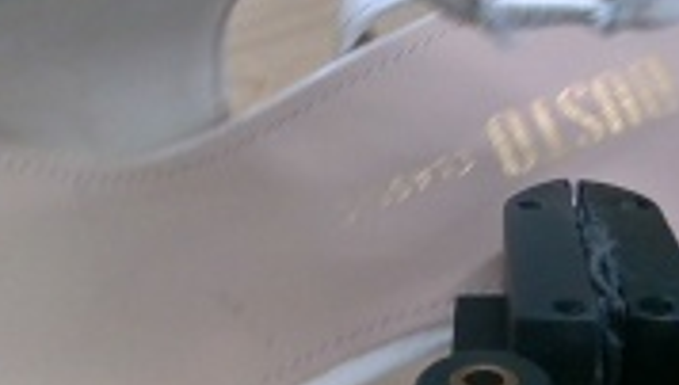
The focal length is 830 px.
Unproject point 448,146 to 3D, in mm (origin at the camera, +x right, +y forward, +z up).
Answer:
(21, 154, 8)

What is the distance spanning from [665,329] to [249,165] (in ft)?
0.319

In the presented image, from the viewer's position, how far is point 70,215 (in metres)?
0.152

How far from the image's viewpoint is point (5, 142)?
0.153 meters

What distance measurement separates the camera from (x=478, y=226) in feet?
0.487

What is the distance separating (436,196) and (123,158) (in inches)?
2.23

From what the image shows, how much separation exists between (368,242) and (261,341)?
2.6cm

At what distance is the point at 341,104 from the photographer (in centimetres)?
15.9

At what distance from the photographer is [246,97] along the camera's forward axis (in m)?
0.172

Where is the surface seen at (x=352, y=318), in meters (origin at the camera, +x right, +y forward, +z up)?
(0.003, 0.149, -0.023)

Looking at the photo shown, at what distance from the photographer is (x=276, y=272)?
152 mm

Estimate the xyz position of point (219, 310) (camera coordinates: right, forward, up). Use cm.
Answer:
(-2.0, 15.0, -2.1)

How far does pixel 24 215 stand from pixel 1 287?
0.043 feet

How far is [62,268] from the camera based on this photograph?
147 mm

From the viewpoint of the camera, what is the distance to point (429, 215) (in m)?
0.153

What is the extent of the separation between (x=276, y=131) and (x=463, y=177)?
36 millimetres

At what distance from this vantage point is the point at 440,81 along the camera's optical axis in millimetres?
156
